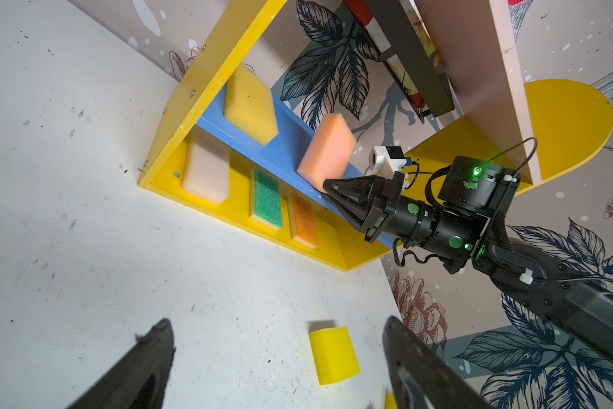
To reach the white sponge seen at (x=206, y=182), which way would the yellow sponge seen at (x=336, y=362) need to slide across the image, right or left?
left
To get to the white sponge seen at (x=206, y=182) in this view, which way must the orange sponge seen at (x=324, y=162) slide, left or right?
left
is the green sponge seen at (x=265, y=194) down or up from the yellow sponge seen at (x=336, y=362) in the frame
up
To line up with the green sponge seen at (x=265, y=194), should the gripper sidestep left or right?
left
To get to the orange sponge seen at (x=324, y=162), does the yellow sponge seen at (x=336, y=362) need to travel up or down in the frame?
up
